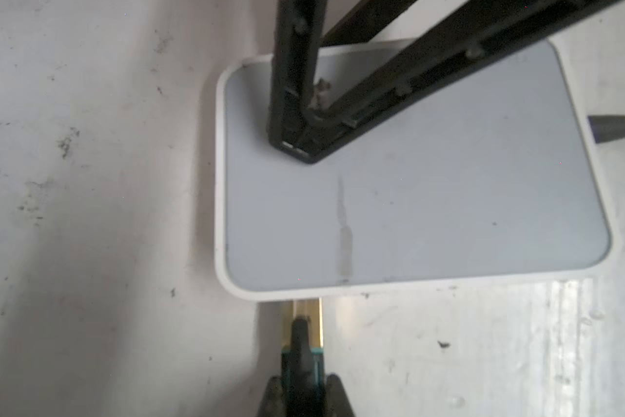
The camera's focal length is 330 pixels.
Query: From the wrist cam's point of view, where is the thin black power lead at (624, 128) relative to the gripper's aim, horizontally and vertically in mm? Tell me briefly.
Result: Roughly 106 mm to the right and 60 mm up.
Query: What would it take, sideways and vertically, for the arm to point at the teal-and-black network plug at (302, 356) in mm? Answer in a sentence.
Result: The offset is 1 mm to the right and 13 mm up.
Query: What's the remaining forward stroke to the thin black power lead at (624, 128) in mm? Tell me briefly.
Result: 43 mm from the fingertips.
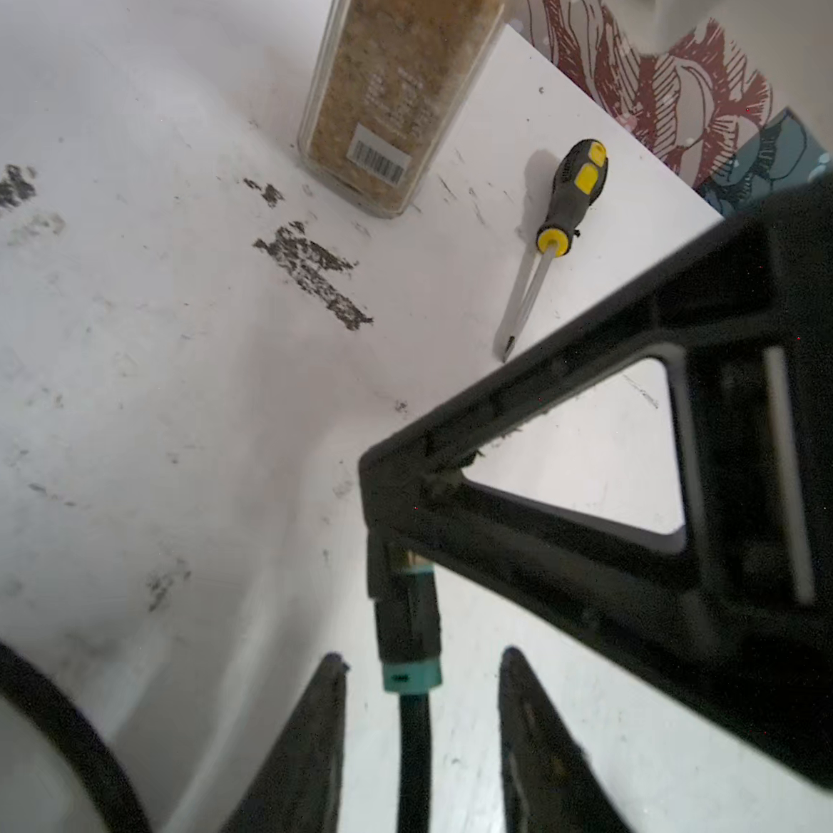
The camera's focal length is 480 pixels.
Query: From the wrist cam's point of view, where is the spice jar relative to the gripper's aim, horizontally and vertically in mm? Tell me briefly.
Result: Roughly 5 mm to the left and 101 mm up.
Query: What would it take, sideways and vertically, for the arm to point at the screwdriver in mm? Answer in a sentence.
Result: The offset is 67 mm to the right and 51 mm up.
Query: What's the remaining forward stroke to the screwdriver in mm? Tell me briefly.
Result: 178 mm from the fingertips.
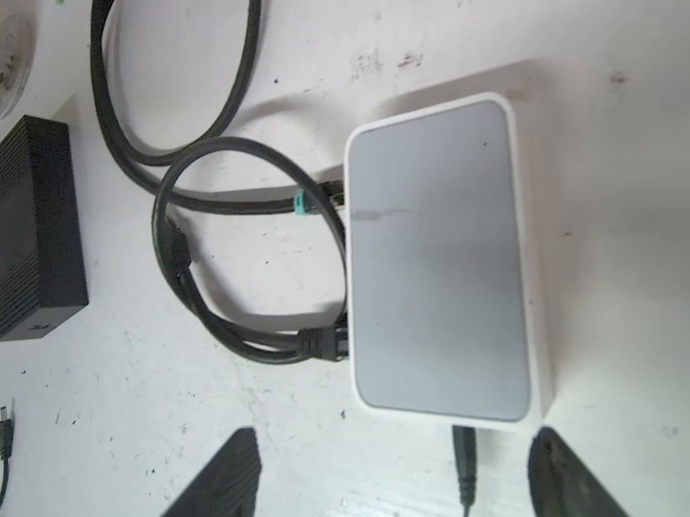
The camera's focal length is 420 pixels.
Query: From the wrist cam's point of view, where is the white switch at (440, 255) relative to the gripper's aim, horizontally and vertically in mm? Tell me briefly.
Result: Roughly 17 mm to the right and 7 mm up.
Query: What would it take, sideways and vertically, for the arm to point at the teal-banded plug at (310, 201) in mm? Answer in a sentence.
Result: The offset is 36 mm to the left and 6 mm up.
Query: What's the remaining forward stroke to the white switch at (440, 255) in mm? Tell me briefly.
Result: 63 mm from the fingertips.
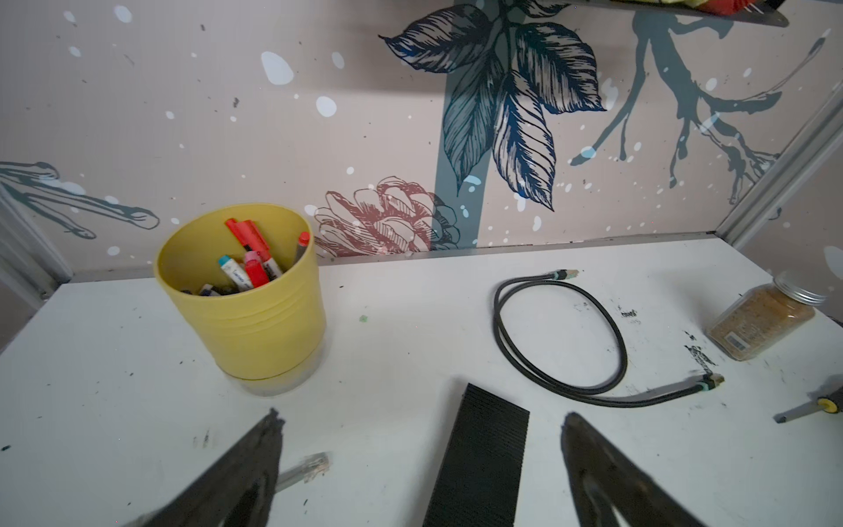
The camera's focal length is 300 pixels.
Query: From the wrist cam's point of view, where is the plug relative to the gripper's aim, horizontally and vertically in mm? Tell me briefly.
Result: Roughly 95 mm to the left and 194 mm down.
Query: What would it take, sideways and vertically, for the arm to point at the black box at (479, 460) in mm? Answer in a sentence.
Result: The offset is 55 mm to the right and 181 mm down.
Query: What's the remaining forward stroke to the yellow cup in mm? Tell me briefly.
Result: 118 mm from the fingertips.
